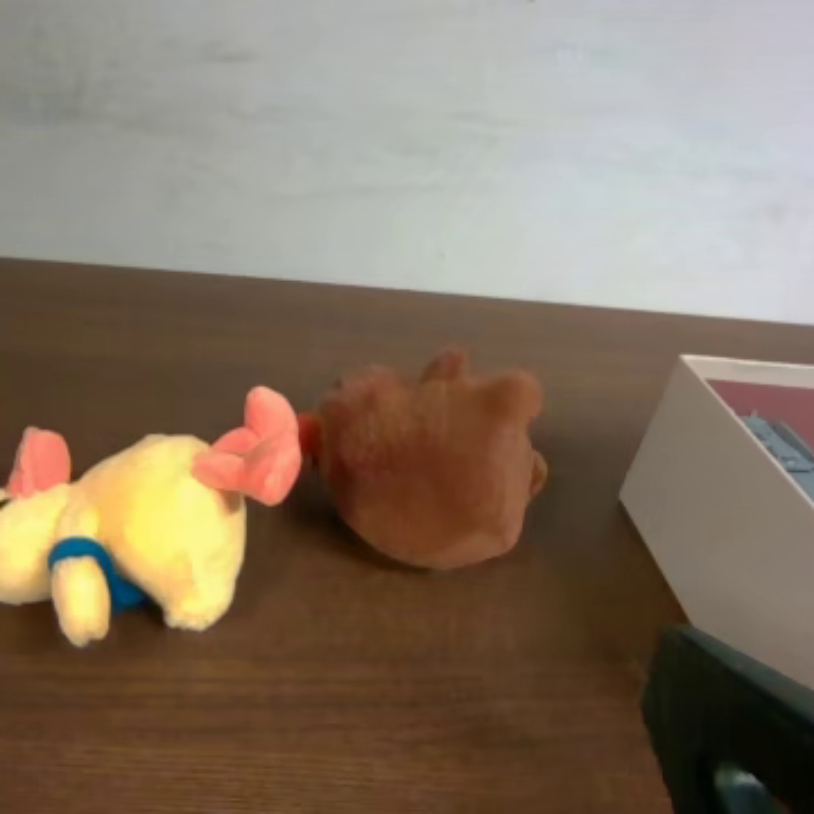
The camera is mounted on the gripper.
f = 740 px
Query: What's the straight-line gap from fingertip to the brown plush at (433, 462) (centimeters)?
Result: 23.7 cm from the fingertips.
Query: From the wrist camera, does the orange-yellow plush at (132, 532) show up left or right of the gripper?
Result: Left, I think.
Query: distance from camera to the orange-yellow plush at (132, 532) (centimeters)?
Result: Around 28.2 cm.
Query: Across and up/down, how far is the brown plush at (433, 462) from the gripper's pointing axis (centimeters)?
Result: To center the brown plush at (433, 462) on the tool axis, the gripper moves 5.7 cm to the right and 9.2 cm down.
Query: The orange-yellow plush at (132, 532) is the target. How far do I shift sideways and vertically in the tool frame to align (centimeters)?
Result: The gripper should go 6.6 cm to the left and 9.4 cm down.
